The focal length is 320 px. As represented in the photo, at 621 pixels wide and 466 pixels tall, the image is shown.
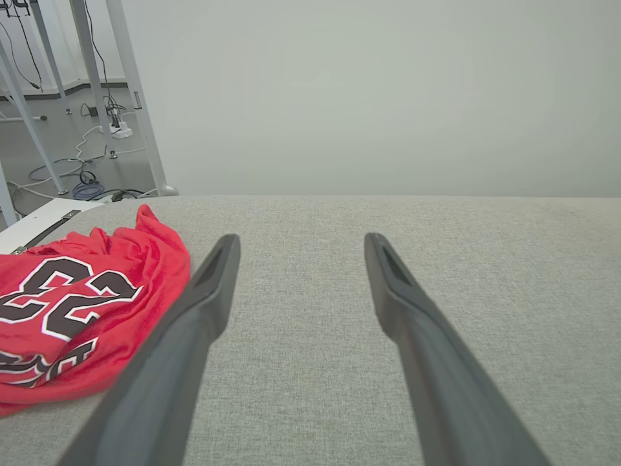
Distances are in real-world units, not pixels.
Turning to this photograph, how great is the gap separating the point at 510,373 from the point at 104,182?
58.48 inches

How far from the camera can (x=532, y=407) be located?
0.223 m

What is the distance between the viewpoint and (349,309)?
0.932ft

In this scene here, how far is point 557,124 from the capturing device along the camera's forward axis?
2.040 ft

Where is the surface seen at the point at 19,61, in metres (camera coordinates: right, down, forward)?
(-1.921, -1.133, 1.855)

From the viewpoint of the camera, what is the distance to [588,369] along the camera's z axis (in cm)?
24.5

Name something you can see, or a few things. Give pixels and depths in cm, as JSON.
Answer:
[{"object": "garment", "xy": [25, 317], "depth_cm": 19.9}]

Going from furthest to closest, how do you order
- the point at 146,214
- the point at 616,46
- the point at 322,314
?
1. the point at 616,46
2. the point at 146,214
3. the point at 322,314

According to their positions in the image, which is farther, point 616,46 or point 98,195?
point 98,195

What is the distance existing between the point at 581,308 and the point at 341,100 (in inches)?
18.86

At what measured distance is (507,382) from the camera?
0.776 feet

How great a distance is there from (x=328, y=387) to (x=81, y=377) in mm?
173

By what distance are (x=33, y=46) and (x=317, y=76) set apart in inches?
95.09

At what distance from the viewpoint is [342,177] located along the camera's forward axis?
0.696m

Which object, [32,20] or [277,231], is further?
[32,20]

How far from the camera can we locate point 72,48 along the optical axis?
90.41 inches

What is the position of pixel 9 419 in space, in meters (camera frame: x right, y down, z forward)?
(-0.210, 0.131, 0.201)

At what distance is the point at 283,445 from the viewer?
20.1 centimetres
